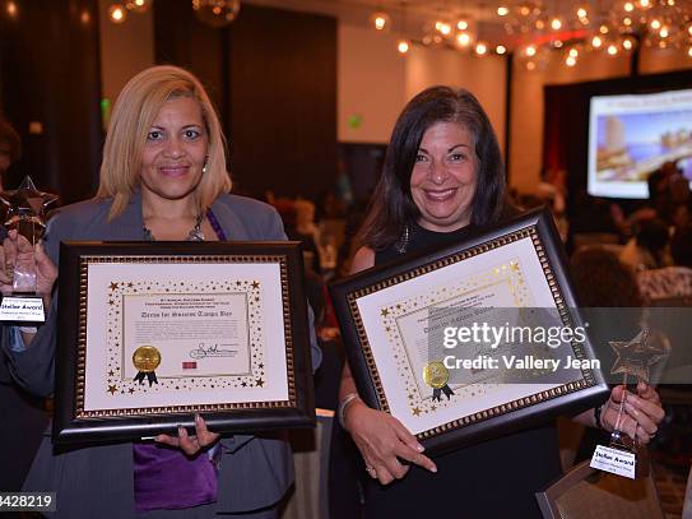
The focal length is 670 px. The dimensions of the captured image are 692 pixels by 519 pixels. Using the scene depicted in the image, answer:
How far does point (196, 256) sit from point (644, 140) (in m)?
14.8

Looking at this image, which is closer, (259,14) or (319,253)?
(319,253)

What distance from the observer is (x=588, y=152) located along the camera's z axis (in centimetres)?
1647

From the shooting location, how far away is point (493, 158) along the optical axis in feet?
6.45

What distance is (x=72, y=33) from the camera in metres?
8.42

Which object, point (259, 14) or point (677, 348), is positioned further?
point (259, 14)

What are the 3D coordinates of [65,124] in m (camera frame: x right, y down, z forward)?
(-3.47, -1.67, 8.38)

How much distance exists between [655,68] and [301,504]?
1423cm

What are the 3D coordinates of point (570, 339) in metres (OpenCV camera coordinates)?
(0.55, 0.20, 1.65)

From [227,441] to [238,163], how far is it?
424 inches

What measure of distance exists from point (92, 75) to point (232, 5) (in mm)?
2273

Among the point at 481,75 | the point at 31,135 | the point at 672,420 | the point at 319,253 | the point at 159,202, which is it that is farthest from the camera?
the point at 481,75

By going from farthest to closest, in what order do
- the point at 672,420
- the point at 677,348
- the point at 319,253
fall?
the point at 319,253, the point at 672,420, the point at 677,348

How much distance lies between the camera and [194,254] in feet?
5.91

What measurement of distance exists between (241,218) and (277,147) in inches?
444

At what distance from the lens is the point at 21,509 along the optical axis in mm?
1883

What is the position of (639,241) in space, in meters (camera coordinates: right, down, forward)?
(2.48, -0.15, 5.65)

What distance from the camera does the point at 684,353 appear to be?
2675 millimetres

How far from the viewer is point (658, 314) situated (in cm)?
375

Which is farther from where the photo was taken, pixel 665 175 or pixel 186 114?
pixel 665 175

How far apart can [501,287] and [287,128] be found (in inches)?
469

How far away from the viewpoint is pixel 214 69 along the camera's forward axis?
486 inches

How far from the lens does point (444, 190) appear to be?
1.89 metres
